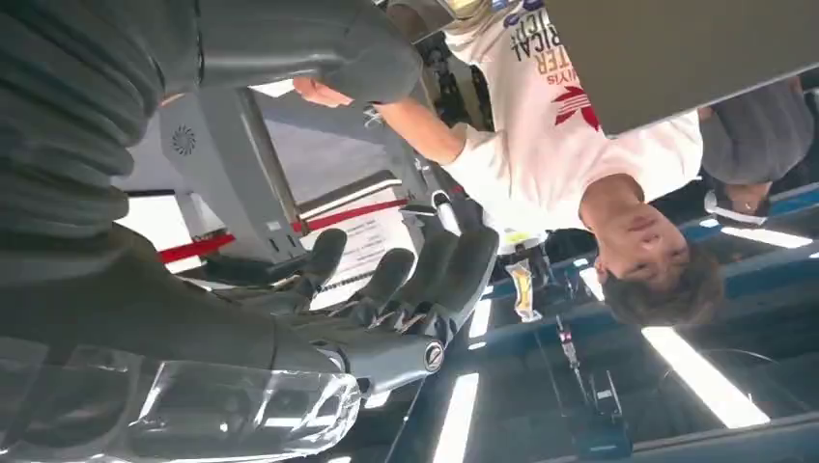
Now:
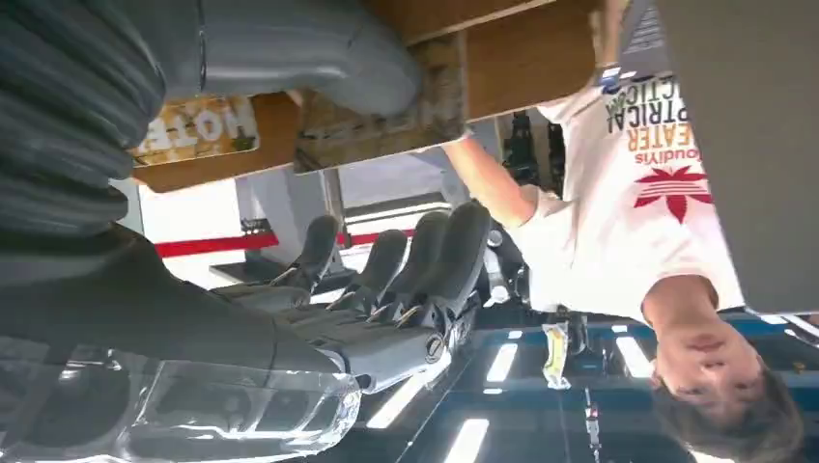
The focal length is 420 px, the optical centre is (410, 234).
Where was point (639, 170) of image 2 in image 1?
[553, 90]
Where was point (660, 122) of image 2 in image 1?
[560, 43]
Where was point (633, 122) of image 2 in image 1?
[538, 48]
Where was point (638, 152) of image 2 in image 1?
[549, 74]
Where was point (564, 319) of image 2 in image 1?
[524, 257]
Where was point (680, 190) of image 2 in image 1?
[589, 102]
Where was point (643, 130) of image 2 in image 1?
[549, 53]
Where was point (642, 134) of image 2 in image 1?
[549, 57]
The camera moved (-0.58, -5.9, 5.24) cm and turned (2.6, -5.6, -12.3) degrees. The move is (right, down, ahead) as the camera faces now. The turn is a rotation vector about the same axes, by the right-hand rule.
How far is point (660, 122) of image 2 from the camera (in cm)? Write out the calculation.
Same point in image 1: (560, 43)
Lens distortion: small
Corrected for the turn = (560, 43) rotated by (-2.6, 5.6, 12.3) degrees = (642, 99)
Disparity in y = 99 − 122 = -23 px
Pixels from centre = 99 − 234 = -135 px
Depth = (focal length × move down − pixels from centre × move ahead) / disparity = (420 × (-5.9) − (-135) × 5.24) / (-23) = (-2478 − (-707.4)) / (-23) = -1770.6 / (-23) = 77.0 cm
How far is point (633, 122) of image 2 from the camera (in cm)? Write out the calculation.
Same point in image 1: (538, 48)
Lens distortion: small
Corrected for the turn = (538, 48) rotated by (-2.6, 5.6, 12.3) degrees = (617, 100)
Disparity in y = 100 − 122 = -22 px
Pixels from centre = 100 − 234 = -134 px
Depth = (focal length × move down − pixels from centre × move ahead) / disparity = (420 × (-5.9) − (-134) × 5.24) / (-22) = (-2478 − (-702.16)) / (-22) = -1775.84 / (-22) = 80.7 cm
